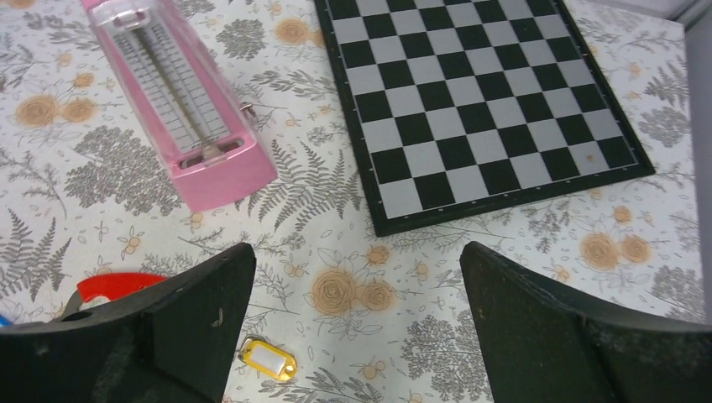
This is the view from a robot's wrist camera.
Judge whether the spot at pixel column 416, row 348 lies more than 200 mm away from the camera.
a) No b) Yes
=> b)
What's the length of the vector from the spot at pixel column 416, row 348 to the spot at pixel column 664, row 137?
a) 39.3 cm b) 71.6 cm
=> a)
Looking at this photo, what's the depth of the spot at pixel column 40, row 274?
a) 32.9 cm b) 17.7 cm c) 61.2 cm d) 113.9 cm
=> a)
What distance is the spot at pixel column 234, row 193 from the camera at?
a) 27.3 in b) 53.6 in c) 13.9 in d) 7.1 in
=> c)
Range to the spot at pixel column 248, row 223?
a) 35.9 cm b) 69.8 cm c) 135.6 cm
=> a)
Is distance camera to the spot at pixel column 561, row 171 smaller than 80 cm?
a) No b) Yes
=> b)
